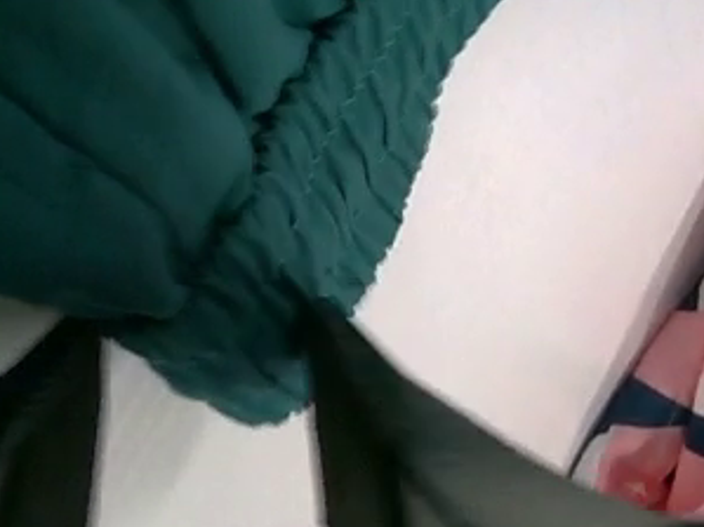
- Can you tell how far the elastic waistband at [255, 321] is from the camera in mm?
- 148 millimetres
- Which of the spot at pixel [111, 478] or the spot at pixel [24, 31] is the shorter distance from the camera?
- The spot at pixel [24, 31]
- How far does the camera sit from the spot at pixel [135, 507] in mm?
- 174 millimetres
- More than 100 millimetres between the camera and the spot at pixel [622, 99]? True or false?
- True
- Estimate the camera's range to the spot at pixel [41, 151]. (Unit: mm)
- 122 millimetres
- What's the depth of the spot at pixel [220, 88] in this frame in mm?
- 145 millimetres
- How far do you reckon the spot at pixel [622, 99] is from the elastic waistband at [255, 321] in mm?
- 155 millimetres
- Estimate how far from the lens the spot at pixel [460, 365] is. (Unit: mm)
- 241 millimetres
